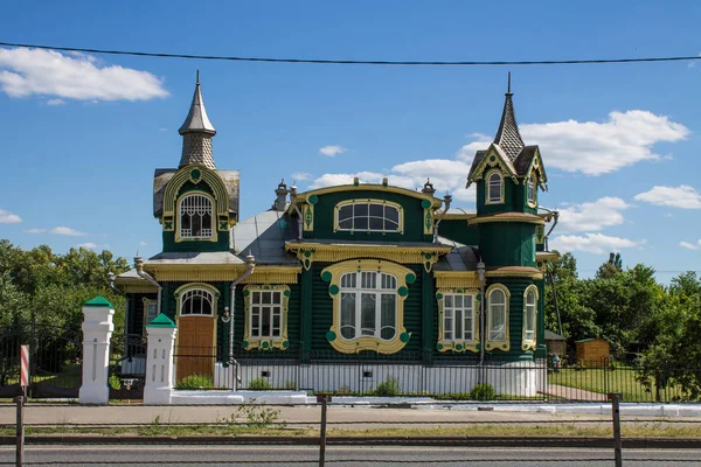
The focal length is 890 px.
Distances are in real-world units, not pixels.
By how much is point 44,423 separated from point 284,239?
12.8 m

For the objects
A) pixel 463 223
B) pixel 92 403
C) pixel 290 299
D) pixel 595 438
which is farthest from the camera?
pixel 463 223

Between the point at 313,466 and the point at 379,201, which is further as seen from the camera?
the point at 379,201

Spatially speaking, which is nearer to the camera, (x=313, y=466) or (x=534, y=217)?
(x=313, y=466)

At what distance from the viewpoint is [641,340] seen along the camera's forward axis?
58.6m

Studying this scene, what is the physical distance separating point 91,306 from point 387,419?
24.9 feet

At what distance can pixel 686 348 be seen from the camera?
25.6 metres

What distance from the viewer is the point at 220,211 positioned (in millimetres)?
26703

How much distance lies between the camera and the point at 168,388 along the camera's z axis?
858 inches

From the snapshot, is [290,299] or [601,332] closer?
[290,299]

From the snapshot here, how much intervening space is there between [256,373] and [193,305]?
2762 mm

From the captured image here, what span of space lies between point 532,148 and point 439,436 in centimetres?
1467

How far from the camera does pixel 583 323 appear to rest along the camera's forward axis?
190 feet

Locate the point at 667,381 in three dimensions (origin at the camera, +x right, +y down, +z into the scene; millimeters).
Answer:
(8815, 4107, 24734)

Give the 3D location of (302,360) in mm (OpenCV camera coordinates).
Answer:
(-1452, 3797, 26656)

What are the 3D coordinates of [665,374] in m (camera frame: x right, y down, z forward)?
(8.37, 3.74, 23.67)

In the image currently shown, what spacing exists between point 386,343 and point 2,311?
73.7 feet

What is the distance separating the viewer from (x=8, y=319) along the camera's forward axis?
41000mm

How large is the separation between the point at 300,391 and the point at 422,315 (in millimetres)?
5544

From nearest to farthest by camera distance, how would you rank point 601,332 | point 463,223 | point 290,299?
point 290,299 → point 463,223 → point 601,332

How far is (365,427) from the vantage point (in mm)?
17359

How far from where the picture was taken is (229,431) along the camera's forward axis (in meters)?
16.0

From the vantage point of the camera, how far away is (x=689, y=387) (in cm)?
2458
